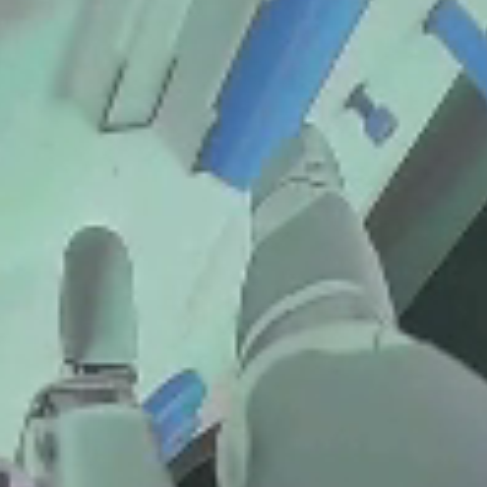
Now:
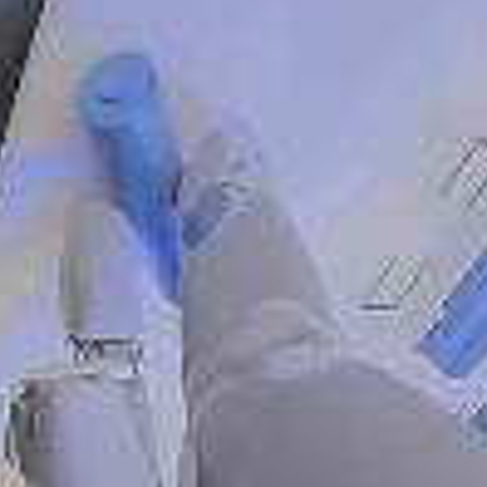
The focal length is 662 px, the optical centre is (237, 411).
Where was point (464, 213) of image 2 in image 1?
out of view
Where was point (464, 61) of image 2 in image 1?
out of view
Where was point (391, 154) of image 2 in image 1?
out of view
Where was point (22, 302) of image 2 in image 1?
out of view
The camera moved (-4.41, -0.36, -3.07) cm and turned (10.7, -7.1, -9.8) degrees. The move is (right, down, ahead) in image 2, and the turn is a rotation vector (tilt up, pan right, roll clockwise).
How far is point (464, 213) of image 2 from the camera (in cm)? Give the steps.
Match in image 1: out of view, so can't triangulate
Estimated depth ≈ 18.5 cm
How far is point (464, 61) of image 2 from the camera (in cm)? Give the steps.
Match in image 1: out of view, so can't triangulate
Estimated depth ≈ 15.8 cm
